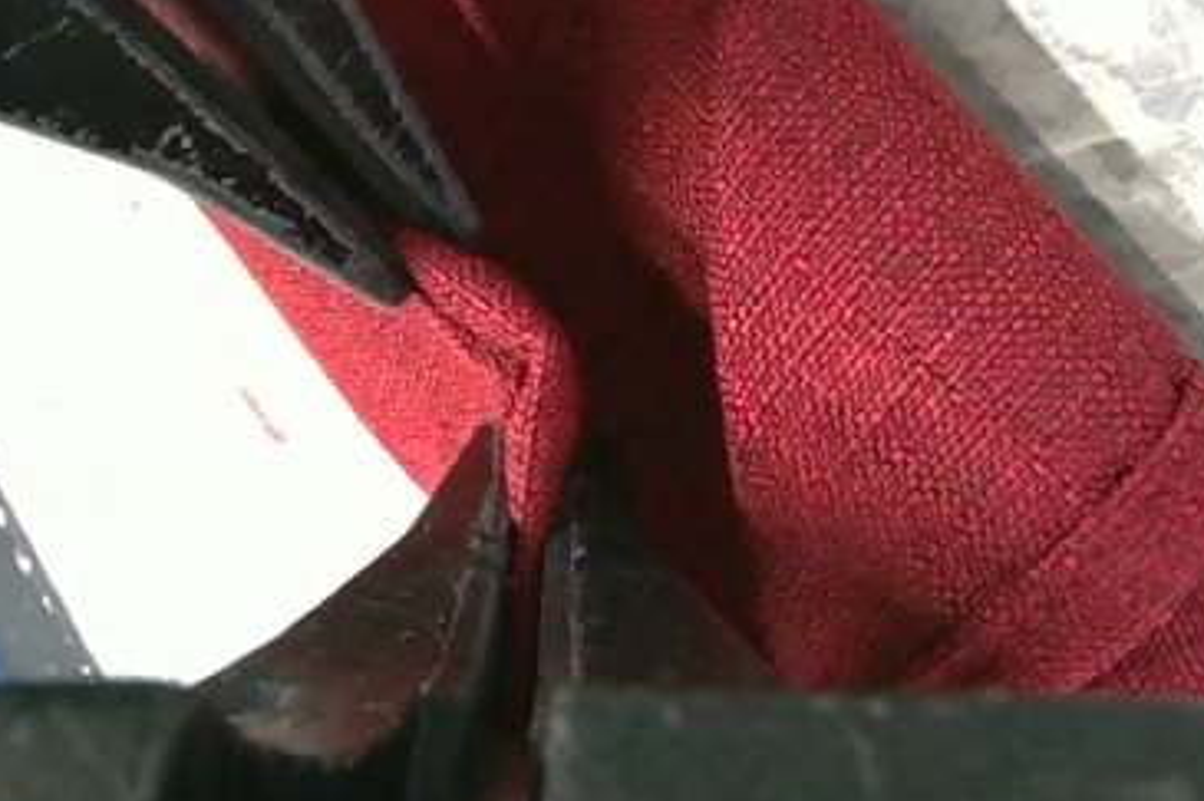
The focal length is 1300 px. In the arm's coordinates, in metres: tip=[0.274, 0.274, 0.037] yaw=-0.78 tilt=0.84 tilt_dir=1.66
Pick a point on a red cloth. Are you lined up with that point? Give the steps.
Red cloth: pixel (928, 446)
Spot straight below the gripper: (667, 393)
Gap right in the image ~ 0.048 m
Gap up in the image ~ 0.020 m (measured parallel to the ground, though from here the point appears below the landing spot)
Image right, in the arm's axes = (cos(yaw), sin(yaw)) = (cos(-0.78), sin(-0.78)) = (0.711, -0.703)
Image up, in the arm's axes = (-sin(yaw), cos(yaw)) = (0.703, 0.711)
Move = gap right * image right + gap up * image up = 0.048 * (0.711, -0.703) + 0.020 * (0.703, 0.711) = (0.048, -0.020) m
New position = tip + move = (0.274, 0.274) + (0.048, -0.020) = (0.322, 0.254) m
Length of the move = sqrt(0.048**2 + (-0.020)**2) = 0.052 m
Lined up (within 0.02 m)? 0.052 >= 0.02, so no
